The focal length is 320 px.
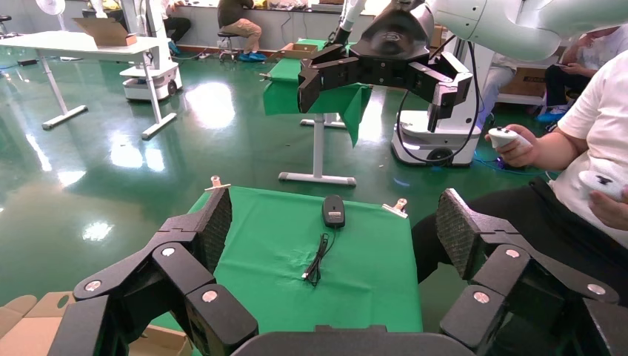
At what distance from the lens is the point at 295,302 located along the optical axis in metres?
0.664

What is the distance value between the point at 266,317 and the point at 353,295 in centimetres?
18.7

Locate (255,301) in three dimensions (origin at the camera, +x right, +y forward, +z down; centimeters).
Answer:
(-12.2, 65.7, 24.4)

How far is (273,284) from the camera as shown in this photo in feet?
2.293

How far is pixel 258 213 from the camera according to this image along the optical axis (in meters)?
0.891

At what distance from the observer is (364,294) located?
27.14 inches

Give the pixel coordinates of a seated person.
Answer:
(570, 163)

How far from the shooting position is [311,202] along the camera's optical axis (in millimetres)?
946

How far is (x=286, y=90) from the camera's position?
1977 mm

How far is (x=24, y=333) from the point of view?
55.8 centimetres

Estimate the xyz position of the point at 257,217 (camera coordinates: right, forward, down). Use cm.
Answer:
(-15.7, 87.9, 9.8)

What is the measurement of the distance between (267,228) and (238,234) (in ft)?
0.256

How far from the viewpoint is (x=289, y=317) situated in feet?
2.092

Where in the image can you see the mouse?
(333, 211)

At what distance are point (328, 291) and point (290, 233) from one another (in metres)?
0.194

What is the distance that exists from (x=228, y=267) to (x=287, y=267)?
0.134m
